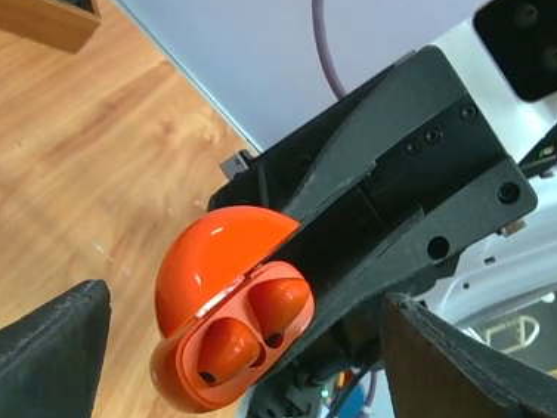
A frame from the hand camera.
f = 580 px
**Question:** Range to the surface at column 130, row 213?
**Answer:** 51 cm

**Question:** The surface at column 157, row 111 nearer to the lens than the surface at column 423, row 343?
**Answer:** No

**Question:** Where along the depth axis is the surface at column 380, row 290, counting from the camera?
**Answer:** 19 cm

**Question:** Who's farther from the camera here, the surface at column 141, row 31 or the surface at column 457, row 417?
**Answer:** The surface at column 141, row 31

